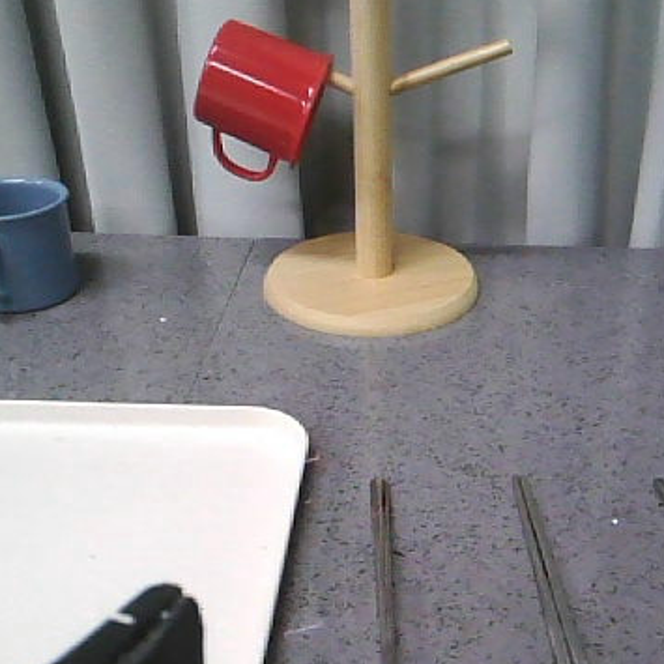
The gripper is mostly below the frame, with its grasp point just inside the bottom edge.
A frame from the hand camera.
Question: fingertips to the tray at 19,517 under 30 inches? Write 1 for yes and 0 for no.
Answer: 1

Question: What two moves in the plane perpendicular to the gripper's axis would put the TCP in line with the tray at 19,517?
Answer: 8.1 inches to the left and 5.3 inches down

